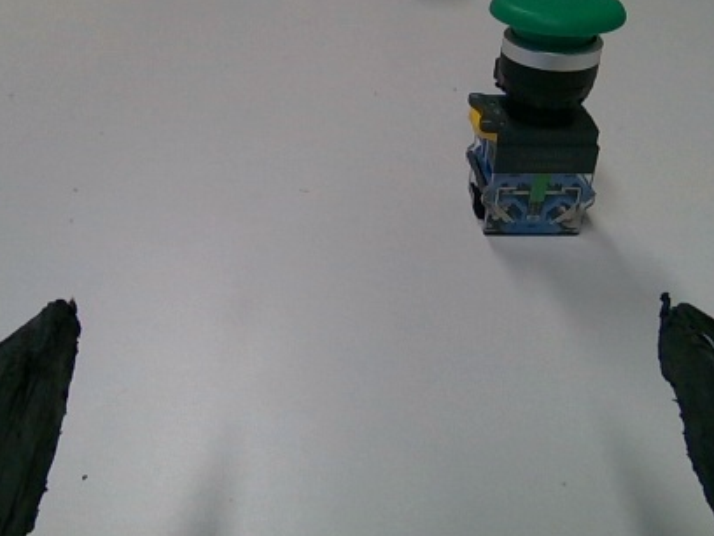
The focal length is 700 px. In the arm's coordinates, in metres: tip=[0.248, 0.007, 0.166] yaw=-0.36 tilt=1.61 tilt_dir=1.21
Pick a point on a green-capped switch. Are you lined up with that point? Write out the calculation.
Green-capped switch: at (545, 112)
Going straight down, the gripper lands: below the picture
Offset right in the picture ≈ 0.069 m
Offset up in the picture ≈ 0.123 m
Picture right, in the arm's axes = (cos(yaw), sin(yaw)) = (cos(-0.36), sin(-0.36)) = (0.936, -0.352)
Picture up, in the arm's axes = (-sin(yaw), cos(yaw)) = (0.352, 0.936)
Move = offset right × picture right + offset up × picture up = 0.069 × (0.936, -0.352) + 0.123 × (0.352, 0.936) = (0.108, 0.091) m
Target = tip + move = (0.248, 0.007) + (0.108, 0.091) = (0.356, 0.098) m
Distance to move = √(0.108² + 0.091²) = 0.141 m
Lined up (within 0.02 m)? 0.141 ≥ 0.02, so no
